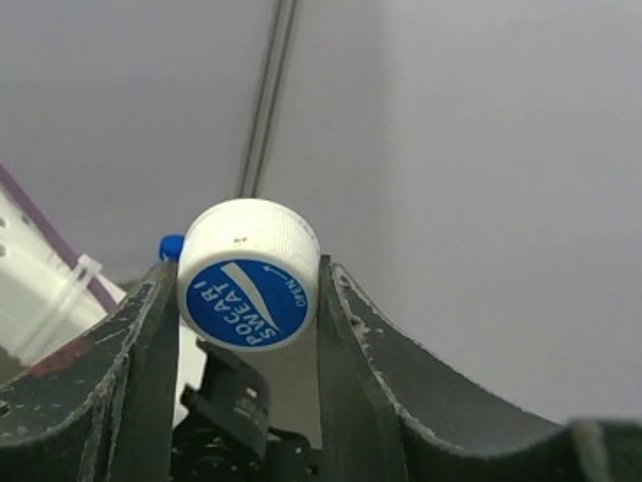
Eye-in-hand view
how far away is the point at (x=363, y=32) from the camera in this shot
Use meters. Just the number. 0.913
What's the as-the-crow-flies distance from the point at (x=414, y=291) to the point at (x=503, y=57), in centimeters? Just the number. 32.0
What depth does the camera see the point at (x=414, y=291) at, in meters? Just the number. 0.921
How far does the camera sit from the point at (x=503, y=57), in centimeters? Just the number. 77.0
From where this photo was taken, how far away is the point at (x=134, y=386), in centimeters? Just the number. 8.5
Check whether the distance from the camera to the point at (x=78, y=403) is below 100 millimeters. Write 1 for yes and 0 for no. 1
